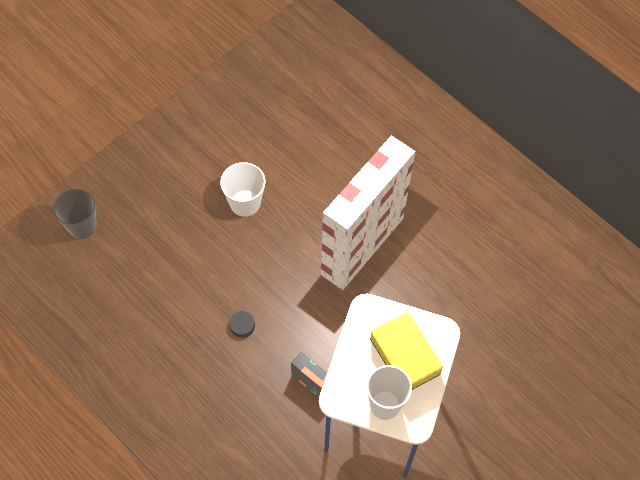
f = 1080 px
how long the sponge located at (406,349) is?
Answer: Approximately 0.11 m.
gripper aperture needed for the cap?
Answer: Approximately 0.05 m.
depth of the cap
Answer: Approximately 2.04 m.
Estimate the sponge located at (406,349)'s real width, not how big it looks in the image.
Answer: Approximately 0.07 m.
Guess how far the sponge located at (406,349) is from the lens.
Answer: Approximately 1.71 m.
